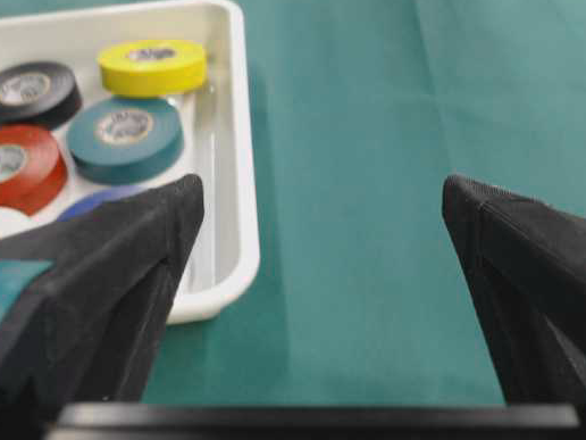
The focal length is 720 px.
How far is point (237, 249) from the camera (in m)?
0.36
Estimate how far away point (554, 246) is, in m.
0.11
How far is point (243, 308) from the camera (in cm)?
37.8
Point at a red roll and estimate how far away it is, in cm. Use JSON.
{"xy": [11, 167], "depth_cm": 44.8}
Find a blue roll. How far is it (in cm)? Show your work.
Pixel: (123, 141)
Edges: (73, 157), (179, 121)
Size in pixels = sqrt((179 - 73)**2 + (157 - 121)**2) = 112 px
Real size ~ 7.0 cm
Distance = focal length * real size / size in pixels = 720 * 7.0 / 112 = 45.0 cm
